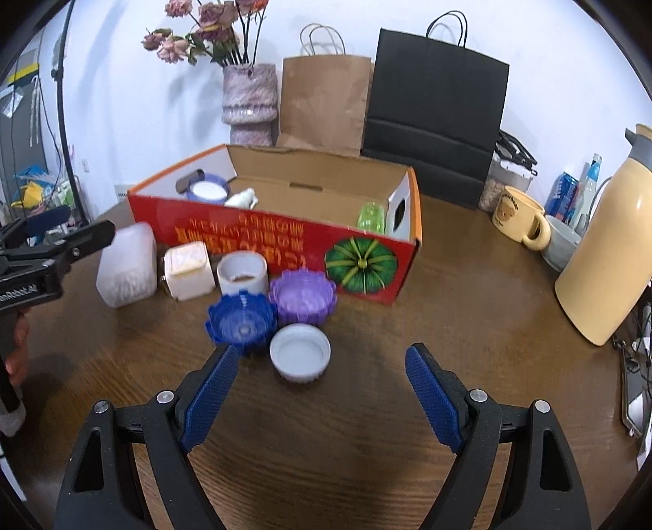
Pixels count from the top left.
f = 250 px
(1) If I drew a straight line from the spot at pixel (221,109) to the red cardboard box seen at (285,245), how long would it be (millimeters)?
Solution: roughly 617 millimeters
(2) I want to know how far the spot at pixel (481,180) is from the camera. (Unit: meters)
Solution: roughly 0.387 meters
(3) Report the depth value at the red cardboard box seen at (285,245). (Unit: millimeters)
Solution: roughly 205 millimeters
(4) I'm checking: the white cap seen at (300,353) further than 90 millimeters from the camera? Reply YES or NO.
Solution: YES
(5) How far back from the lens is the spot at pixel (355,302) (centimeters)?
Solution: roughly 22.0 centimeters
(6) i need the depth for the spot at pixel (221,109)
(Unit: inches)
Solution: roughly 21.6 inches
